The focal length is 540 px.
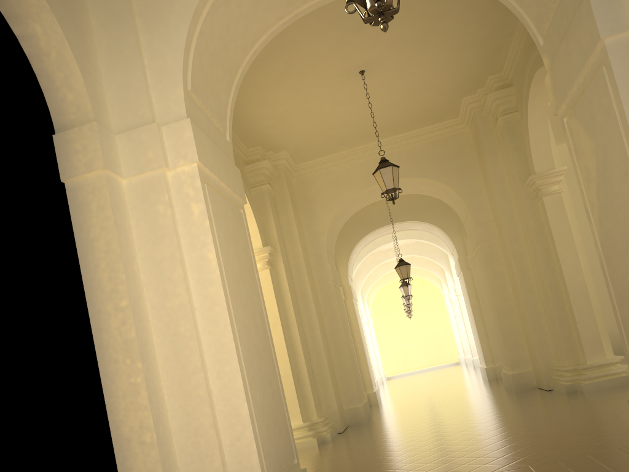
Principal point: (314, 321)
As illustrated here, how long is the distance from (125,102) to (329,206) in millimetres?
8716

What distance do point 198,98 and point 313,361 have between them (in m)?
7.66

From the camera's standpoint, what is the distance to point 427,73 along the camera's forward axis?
10.4 metres

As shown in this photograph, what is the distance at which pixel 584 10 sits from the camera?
452 centimetres

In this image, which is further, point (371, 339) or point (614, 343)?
point (371, 339)

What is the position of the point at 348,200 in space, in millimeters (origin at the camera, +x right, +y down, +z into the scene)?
(853, -3032, 13464)

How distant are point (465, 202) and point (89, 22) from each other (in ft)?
31.6

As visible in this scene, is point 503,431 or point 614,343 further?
point 614,343

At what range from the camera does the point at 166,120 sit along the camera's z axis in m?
5.05

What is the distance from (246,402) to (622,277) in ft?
12.3

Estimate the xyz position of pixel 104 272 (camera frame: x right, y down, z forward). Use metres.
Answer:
(-1.82, -0.43, 4.65)

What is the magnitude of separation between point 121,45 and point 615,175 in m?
4.69

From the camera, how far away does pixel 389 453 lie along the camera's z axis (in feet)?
26.9

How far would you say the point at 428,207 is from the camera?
687 inches

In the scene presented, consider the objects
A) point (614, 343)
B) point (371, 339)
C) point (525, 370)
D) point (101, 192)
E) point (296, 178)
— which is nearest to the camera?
point (101, 192)

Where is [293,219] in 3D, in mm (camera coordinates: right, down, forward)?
(-481, -2398, 12561)

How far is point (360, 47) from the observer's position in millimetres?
9051

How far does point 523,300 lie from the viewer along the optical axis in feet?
38.2

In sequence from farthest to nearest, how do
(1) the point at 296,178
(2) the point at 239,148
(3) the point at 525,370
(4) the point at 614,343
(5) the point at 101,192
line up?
(4) the point at 614,343, (1) the point at 296,178, (3) the point at 525,370, (2) the point at 239,148, (5) the point at 101,192

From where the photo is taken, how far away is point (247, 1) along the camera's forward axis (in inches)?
222

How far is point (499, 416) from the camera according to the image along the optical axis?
30.9 feet

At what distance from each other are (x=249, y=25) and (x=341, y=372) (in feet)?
28.3
